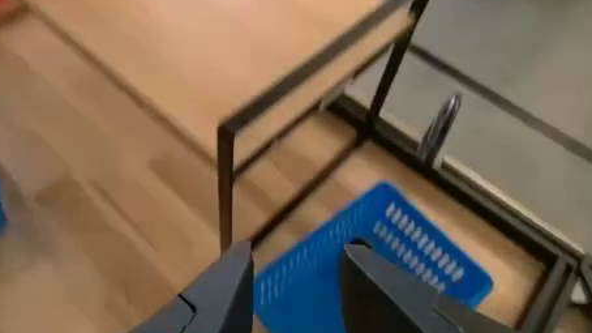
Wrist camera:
Operator: Give me the range from the camera to the point at (x=97, y=124). I need it in inches.
Robot: approximately 16.1 in
Operator: Is the point at (x=177, y=310) more in the foreground than the point at (x=575, y=82)?
Robot: yes
Operator: Which object has the greater depth, the point at (x=183, y=98) or the point at (x=330, y=11)?
Robot: the point at (x=330, y=11)
Operator: Estimate depth: the point at (x=42, y=216). I need it in inches.
Robot: approximately 13.6 in
Operator: What is the depth value of the point at (x=440, y=12) in inches?
Robot: approximately 85.8 in
Operator: Tell me how far it is between the point at (x=330, y=11) and the point at (x=575, y=82). I need it in inches.
Robot: approximately 84.5 in
